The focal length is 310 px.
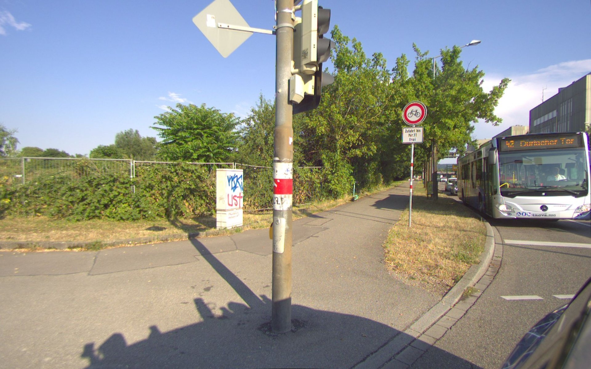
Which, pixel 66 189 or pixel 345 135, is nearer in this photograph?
pixel 66 189

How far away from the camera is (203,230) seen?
7.16 m

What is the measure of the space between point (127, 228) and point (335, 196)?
417 inches

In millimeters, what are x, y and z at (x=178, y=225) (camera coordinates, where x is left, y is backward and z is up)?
(3096, -8344, -1161)

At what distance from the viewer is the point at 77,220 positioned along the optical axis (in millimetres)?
9220

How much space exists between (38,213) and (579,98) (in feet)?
328

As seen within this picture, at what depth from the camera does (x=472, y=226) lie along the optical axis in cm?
853

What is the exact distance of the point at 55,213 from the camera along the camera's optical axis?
10.1 metres

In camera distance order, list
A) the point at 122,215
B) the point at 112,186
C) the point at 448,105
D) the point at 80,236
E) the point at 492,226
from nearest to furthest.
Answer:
the point at 80,236 → the point at 492,226 → the point at 122,215 → the point at 112,186 → the point at 448,105

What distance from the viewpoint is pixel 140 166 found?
10.6 m

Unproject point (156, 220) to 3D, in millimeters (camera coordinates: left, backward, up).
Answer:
(4274, -9699, -1214)

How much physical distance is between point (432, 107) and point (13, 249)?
1628 centimetres

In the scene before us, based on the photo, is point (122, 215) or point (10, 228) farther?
point (122, 215)

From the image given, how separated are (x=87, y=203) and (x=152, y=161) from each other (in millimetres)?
2596

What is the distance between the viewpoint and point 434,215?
11.1 metres

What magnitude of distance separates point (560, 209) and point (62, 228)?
14085mm

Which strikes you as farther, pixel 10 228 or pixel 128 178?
pixel 128 178

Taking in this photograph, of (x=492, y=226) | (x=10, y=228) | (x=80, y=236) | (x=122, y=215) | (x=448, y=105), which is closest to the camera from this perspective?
(x=80, y=236)

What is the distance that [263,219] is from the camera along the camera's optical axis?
29.2 feet

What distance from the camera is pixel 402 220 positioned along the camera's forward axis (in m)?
9.84

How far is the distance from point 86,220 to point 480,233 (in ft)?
35.9

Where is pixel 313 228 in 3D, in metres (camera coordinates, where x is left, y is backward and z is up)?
(-0.60, -8.41, -1.26)

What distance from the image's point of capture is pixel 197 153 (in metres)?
11.7
